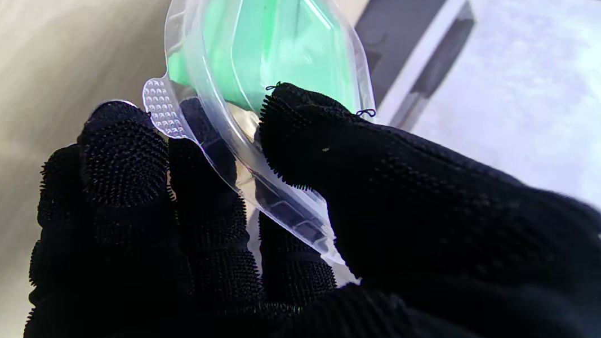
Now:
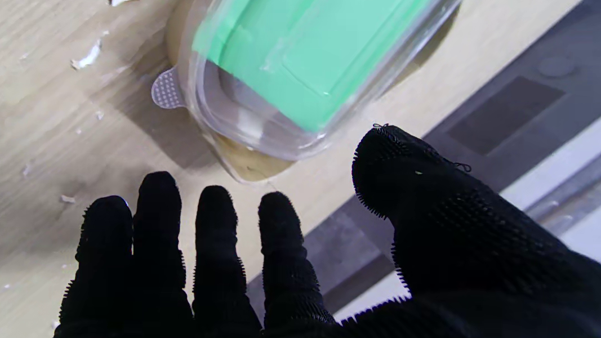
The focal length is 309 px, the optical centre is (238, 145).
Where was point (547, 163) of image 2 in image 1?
[387, 106]
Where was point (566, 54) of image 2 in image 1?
[381, 26]
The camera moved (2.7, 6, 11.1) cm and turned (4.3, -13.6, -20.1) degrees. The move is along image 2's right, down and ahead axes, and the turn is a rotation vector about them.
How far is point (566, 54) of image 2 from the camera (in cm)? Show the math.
In image 1: (381, 26)
Lens distortion: too large to triangulate
Depth ≈ 37.7 cm
